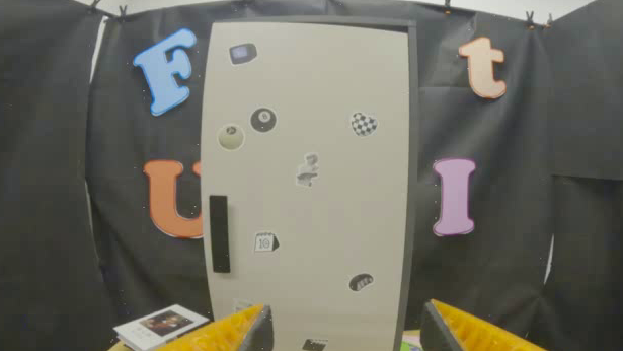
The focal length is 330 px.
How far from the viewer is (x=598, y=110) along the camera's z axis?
793mm

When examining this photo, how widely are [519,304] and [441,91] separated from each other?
40.44 inches

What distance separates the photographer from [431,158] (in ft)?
3.589

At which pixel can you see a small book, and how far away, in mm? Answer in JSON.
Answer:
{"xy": [160, 327], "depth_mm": 788}

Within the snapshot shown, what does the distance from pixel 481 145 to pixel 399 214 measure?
728mm

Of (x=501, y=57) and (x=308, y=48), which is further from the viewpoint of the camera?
(x=501, y=57)

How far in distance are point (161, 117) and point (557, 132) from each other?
60.13 inches

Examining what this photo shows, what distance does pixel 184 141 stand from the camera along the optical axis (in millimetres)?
1093

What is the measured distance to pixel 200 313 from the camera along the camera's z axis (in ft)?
3.427

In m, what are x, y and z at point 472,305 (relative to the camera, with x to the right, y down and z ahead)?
(0.610, 0.578, 1.049)

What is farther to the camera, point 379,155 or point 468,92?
point 468,92

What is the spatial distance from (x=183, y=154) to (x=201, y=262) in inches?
17.08

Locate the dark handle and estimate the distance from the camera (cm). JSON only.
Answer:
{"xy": [219, 233], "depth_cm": 55.2}

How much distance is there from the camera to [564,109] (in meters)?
0.966

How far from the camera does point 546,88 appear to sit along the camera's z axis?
3.465 feet

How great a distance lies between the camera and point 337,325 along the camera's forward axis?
0.560 metres

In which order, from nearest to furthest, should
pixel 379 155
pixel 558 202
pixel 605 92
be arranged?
pixel 379 155
pixel 605 92
pixel 558 202

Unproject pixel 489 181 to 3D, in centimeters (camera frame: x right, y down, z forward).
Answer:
(65.2, 2.2, 107.3)

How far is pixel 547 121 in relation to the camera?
1054 millimetres
